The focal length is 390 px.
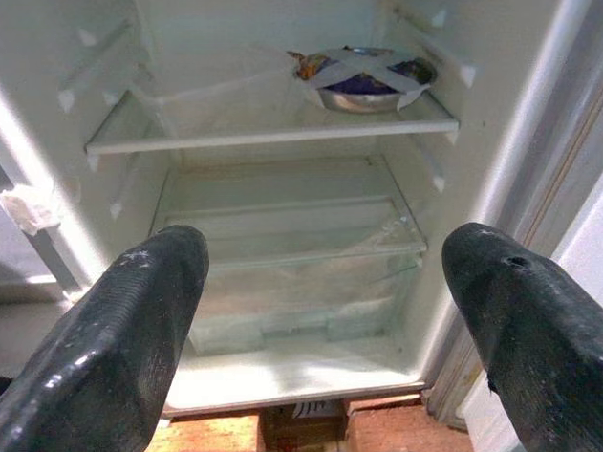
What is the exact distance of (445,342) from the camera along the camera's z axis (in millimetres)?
514

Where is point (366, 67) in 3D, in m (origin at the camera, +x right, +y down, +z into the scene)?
(0.071, -0.175, 0.429)

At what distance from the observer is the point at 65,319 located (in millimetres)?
62

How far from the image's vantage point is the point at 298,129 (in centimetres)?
39.6

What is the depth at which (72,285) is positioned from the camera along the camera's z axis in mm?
384

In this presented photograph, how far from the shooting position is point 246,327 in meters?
0.613

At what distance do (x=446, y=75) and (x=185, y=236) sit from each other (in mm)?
399

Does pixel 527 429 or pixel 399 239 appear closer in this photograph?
pixel 527 429

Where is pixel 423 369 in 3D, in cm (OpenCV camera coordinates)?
(18.5, 21.8, 59.1)

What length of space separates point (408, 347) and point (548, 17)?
50.1cm

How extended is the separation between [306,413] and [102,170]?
0.629 meters

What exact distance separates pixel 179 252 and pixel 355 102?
1.139ft

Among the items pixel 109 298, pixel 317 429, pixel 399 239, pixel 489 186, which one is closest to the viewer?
pixel 109 298

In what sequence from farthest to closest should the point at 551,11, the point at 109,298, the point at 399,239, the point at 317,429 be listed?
1. the point at 317,429
2. the point at 399,239
3. the point at 551,11
4. the point at 109,298

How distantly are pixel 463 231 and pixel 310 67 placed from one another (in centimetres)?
38.2

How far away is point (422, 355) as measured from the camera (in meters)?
0.583

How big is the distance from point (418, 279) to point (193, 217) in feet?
1.148

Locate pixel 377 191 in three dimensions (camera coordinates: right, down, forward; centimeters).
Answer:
(12.2, -5.6, 63.0)

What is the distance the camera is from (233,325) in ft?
1.984

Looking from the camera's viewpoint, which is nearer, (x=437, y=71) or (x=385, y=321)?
(x=437, y=71)

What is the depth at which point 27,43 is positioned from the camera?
0.311 m

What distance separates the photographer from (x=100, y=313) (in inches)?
2.41

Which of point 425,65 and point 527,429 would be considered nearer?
point 527,429
